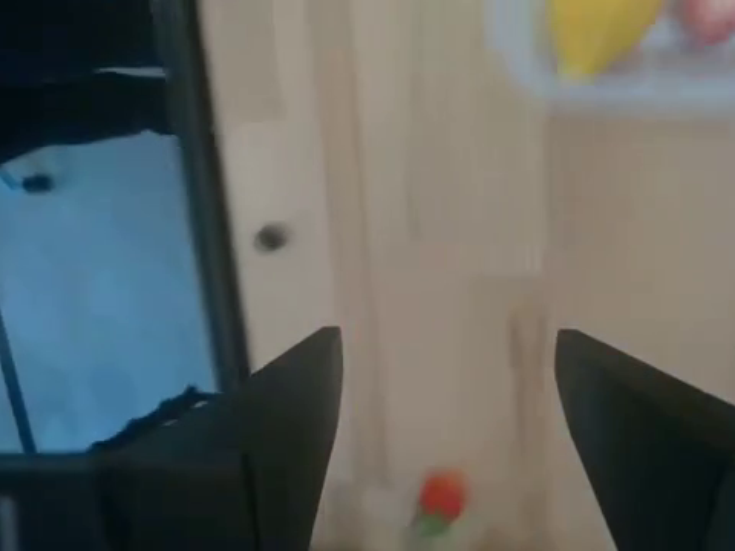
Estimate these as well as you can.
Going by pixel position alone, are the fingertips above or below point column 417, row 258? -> below
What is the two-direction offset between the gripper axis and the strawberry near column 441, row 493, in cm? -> right by 0.8, down by 15.6
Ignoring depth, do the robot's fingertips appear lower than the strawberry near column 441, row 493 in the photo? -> no
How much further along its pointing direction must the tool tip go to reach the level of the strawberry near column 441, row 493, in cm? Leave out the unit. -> 11.8
